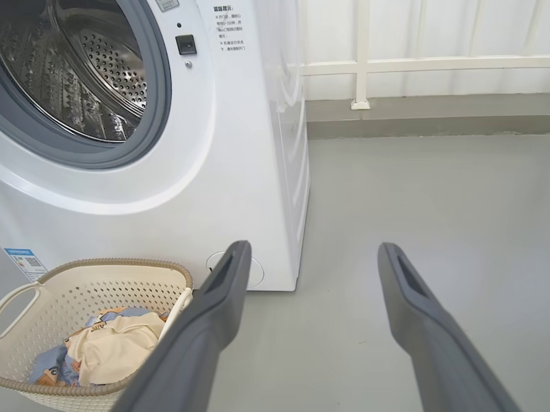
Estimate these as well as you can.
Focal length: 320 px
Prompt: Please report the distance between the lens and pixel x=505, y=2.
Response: 92.9 cm

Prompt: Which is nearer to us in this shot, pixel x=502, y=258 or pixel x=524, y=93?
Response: pixel x=502, y=258

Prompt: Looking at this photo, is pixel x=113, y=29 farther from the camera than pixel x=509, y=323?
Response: yes

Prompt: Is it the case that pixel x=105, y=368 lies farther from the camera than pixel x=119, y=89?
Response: no

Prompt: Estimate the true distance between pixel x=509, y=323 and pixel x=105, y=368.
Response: 62.6 cm

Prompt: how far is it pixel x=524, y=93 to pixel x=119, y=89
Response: 134.3 cm

